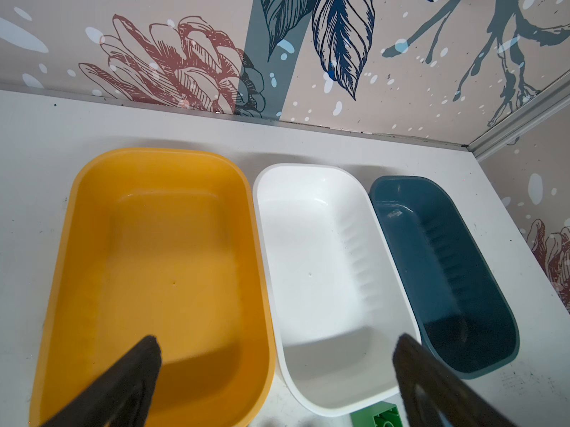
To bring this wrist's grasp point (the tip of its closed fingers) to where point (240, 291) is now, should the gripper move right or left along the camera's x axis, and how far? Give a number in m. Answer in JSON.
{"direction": "left", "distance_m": 0.046}

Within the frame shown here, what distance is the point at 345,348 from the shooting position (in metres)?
0.295

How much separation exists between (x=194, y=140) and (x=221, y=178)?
10.4 cm

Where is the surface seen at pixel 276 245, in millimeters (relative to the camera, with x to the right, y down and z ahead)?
(-11, 39, 319)

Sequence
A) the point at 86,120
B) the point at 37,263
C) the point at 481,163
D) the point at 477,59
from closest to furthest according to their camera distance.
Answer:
the point at 37,263, the point at 86,120, the point at 477,59, the point at 481,163

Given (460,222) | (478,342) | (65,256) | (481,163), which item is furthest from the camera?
(481,163)

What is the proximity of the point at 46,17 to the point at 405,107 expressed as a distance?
0.589 metres

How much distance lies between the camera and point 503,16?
15.30 inches

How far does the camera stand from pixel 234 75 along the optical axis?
375 millimetres

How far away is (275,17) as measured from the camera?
32.3 centimetres

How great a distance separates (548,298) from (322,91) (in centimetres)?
56.4

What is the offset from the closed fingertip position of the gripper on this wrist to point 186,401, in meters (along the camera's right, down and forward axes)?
(-0.086, 0.112, 0.125)

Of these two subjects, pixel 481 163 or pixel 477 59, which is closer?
pixel 477 59

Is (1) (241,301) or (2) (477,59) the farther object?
(2) (477,59)

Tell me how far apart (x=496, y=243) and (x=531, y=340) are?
0.534 feet

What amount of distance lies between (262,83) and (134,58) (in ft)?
0.617

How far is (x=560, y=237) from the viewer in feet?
1.759

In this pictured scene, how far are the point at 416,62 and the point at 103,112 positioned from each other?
512mm

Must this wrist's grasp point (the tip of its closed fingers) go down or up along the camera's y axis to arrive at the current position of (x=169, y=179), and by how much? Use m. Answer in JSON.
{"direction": "up", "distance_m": 0.087}

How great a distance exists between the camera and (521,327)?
16.55 inches

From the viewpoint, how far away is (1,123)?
0.868 feet

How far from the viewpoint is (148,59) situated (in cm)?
32.7

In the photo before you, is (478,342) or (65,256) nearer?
(65,256)

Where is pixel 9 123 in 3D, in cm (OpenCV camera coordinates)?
(-32.7, -10.0, 26.8)

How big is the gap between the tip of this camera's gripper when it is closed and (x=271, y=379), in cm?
12.8

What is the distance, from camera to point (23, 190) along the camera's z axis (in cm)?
24.5

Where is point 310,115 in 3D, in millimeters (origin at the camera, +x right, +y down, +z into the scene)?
(49, -181, 472)
